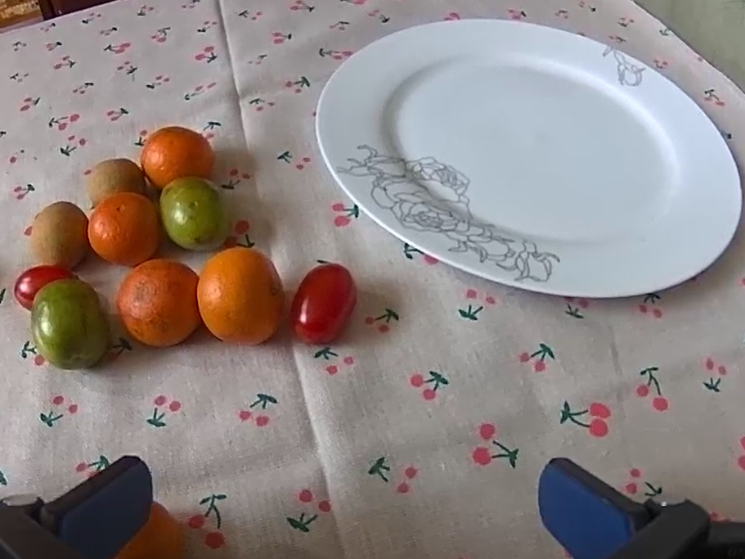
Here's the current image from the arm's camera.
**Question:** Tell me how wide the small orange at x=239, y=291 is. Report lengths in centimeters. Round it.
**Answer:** 3cm

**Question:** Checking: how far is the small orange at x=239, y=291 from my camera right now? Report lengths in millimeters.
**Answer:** 194mm

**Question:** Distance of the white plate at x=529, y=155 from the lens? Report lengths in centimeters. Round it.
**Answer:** 26cm

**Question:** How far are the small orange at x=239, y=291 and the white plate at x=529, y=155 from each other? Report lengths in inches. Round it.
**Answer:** 6in

